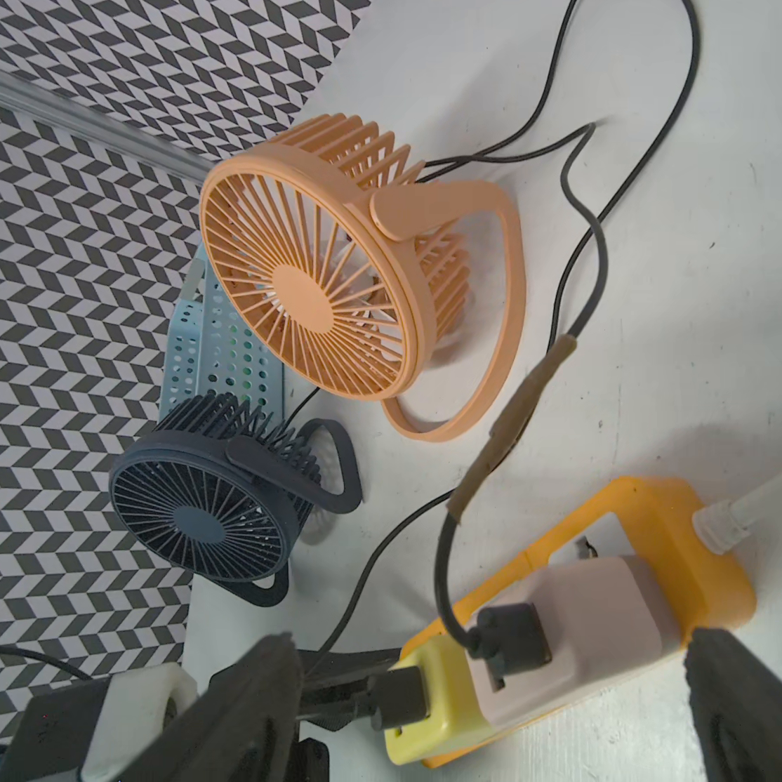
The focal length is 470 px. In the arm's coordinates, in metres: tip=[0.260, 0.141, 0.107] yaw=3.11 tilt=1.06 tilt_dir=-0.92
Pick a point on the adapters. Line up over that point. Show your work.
Adapters: at (601, 597)
Going straight down, the gripper lands at: (540, 624)
Gap right in the picture: about 0.006 m
Gap up in the picture: about 0.005 m
Picture right, in the arm's axes = (cos(yaw), sin(yaw)) = (cos(3.11), sin(3.11)) = (-1.000, 0.032)
Picture up, in the arm's axes = (-sin(yaw), cos(yaw)) = (-0.032, -1.000)
Move = gap right * picture right + gap up * picture up = 0.006 * (-1.000, 0.032) + 0.005 * (-0.032, -1.000) = (-0.006, -0.005) m
Goal = tip + move = (0.260, 0.141) + (-0.006, -0.005) = (0.254, 0.136) m
Distance to move = sqrt((-0.006)^2 + (-0.005)^2) = 0.008 m
Lined up before moving (within 0.02 m)? 0.008 < 0.02, so yes
